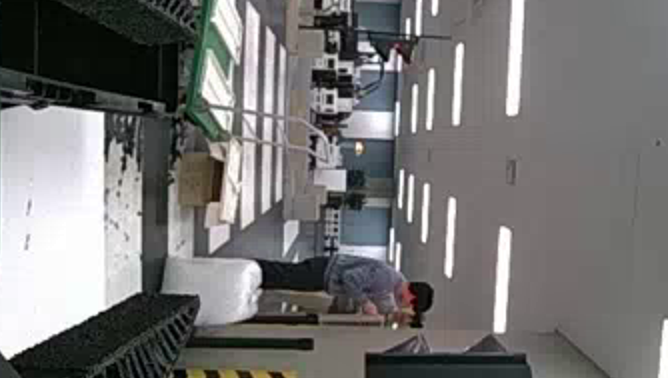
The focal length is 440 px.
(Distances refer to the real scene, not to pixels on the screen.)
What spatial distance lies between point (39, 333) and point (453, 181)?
6872 mm

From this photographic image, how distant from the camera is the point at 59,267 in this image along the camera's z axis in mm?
532

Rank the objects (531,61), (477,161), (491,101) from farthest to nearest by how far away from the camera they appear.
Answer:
(477,161) → (491,101) → (531,61)

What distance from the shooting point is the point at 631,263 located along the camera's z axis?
2.428 meters

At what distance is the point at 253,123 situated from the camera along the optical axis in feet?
16.006

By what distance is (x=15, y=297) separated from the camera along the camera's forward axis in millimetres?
467

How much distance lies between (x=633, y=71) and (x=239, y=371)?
116.10 inches

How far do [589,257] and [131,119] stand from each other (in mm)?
2945

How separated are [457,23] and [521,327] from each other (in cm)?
495.0

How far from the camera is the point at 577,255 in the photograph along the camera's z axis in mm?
3041

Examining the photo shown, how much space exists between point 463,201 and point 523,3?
2.947 metres

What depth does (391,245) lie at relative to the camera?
1276.6 centimetres

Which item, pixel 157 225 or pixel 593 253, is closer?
pixel 157 225

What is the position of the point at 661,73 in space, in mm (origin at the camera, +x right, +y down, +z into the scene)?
(1779, -631, 2202)

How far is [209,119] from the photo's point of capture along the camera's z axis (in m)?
2.667

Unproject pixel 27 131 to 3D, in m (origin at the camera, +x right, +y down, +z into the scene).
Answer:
(-0.317, -0.061, 0.465)

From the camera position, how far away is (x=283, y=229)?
7117 mm

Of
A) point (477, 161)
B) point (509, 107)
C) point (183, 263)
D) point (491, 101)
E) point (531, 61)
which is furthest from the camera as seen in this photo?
point (477, 161)

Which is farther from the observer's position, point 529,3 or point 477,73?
point 477,73

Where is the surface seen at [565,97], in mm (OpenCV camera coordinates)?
(1835, -731, 3289)

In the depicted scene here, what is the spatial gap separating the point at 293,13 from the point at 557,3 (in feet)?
12.991

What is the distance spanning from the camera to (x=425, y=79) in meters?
9.558

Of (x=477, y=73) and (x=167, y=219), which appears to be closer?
(x=167, y=219)
